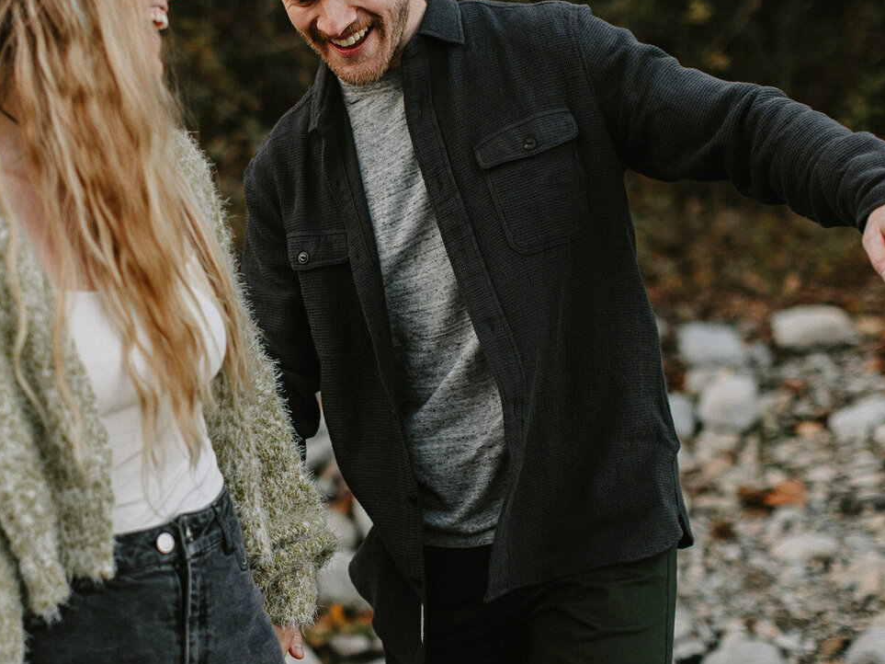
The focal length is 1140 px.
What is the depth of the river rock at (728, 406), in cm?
534.4
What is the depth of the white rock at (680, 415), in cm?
540.2
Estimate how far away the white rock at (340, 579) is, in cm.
436.3
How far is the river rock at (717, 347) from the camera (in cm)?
586.3
